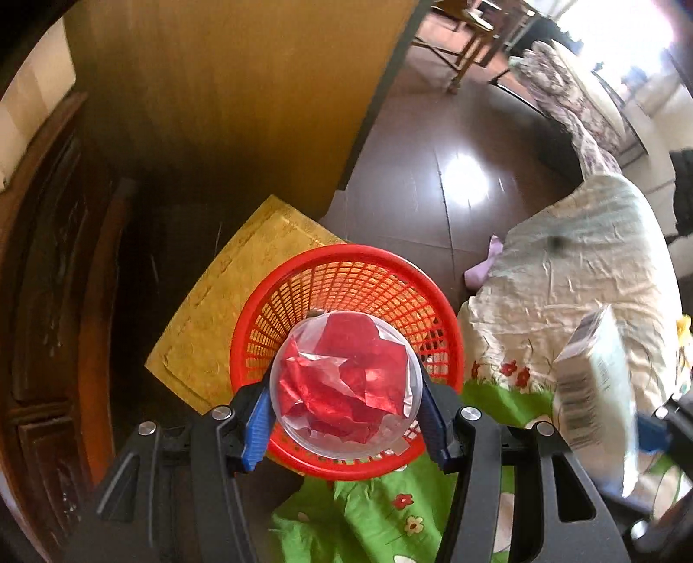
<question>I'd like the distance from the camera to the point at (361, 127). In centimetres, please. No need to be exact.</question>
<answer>35 centimetres.</answer>
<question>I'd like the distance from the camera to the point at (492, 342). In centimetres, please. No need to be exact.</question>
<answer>38 centimetres.</answer>
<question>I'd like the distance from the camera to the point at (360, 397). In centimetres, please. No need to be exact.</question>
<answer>9 centimetres.</answer>
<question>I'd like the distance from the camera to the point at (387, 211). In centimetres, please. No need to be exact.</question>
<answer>67 centimetres.</answer>
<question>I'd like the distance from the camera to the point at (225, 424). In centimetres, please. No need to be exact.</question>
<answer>7 centimetres.</answer>
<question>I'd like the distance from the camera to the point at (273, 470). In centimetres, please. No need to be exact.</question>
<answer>48 centimetres.</answer>
